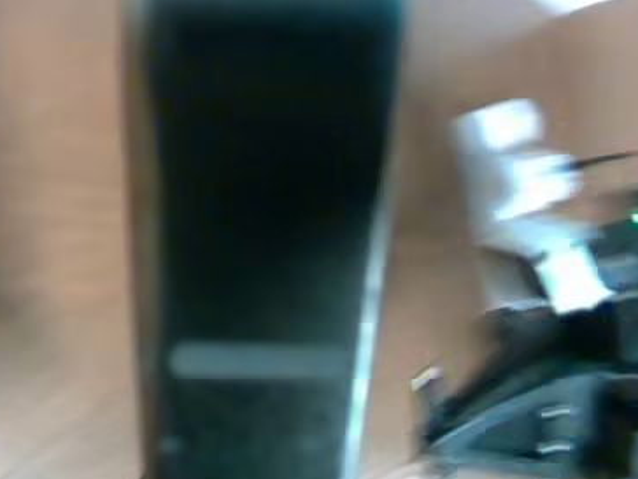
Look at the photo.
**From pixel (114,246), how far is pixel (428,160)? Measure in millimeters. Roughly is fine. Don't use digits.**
three hundred sixty millimetres

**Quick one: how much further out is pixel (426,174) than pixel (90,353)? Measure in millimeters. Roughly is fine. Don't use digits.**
two hundred ninety-four millimetres

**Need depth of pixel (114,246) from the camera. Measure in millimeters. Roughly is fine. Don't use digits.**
two hundred eighty-six millimetres

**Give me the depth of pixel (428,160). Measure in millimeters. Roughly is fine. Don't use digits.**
five hundred sixty-nine millimetres

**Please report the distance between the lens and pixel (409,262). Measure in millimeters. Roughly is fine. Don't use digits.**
five hundred twelve millimetres

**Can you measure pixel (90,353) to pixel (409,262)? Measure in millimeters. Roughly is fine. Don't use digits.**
three hundred eleven millimetres

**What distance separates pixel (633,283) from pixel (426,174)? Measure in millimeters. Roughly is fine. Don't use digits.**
two hundred fifty-six millimetres

